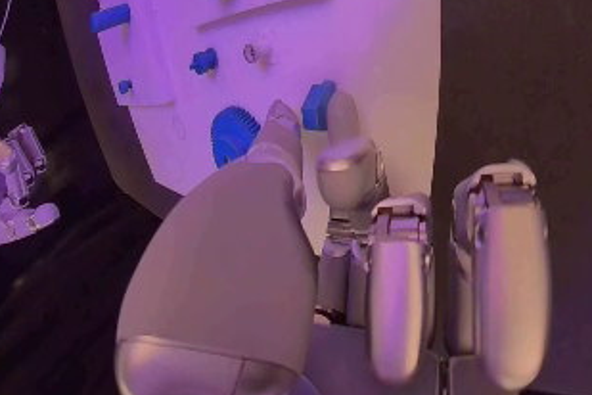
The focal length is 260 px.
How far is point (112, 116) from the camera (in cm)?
41.6
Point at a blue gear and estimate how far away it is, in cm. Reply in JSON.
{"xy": [234, 131], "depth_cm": 19.7}
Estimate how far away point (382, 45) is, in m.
0.13
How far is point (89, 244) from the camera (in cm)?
73.3
